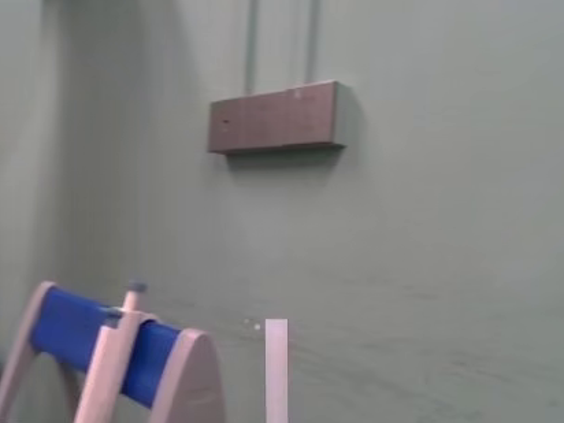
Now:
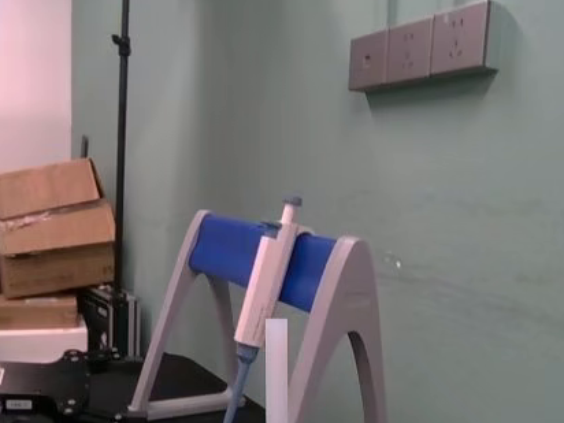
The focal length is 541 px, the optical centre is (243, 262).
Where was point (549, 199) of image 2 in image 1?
[391, 271]
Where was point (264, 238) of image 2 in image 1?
[104, 328]
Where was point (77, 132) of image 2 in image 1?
out of view
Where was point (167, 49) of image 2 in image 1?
[26, 90]
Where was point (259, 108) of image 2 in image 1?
[121, 160]
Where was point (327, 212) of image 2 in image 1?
[188, 272]
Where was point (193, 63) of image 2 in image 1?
[53, 107]
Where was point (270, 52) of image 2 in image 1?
[132, 105]
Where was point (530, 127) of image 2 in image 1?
[373, 203]
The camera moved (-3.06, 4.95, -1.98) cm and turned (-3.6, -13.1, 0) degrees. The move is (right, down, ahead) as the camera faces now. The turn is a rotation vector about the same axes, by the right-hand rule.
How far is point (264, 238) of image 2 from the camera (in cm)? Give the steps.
Match in image 1: (104, 328)
Lens distortion: small
With the camera's turn undone = (104, 328) rotated by (3.6, 13.1, 0) degrees = (231, 292)
Parallax in y = 292 − 238 = 54 px
Pixels from centre = 292 − 262 = 30 px
Depth = (focal length × move down − pixels from centre × move ahead) ÷ parallax = (541 × 4.95 − 30 × (-1.98)) ÷ 54 = (2677.95 − (-59.4)) ÷ 54 = 2737.35 ÷ 54 = 50.7 cm
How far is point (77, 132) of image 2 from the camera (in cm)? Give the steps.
Match in image 1: out of view, so can't triangulate
Estimated depth ≈ 258.7 cm
